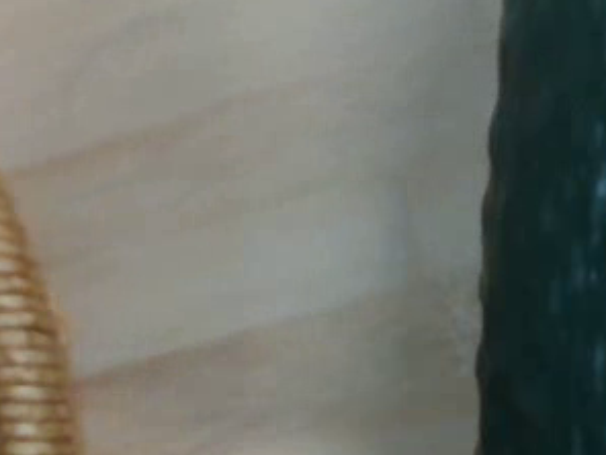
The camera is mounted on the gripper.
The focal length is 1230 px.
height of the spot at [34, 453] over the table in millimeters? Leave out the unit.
78

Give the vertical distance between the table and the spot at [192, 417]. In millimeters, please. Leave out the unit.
0

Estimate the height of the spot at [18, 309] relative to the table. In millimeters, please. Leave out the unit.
77

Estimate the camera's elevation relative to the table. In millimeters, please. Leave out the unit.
260

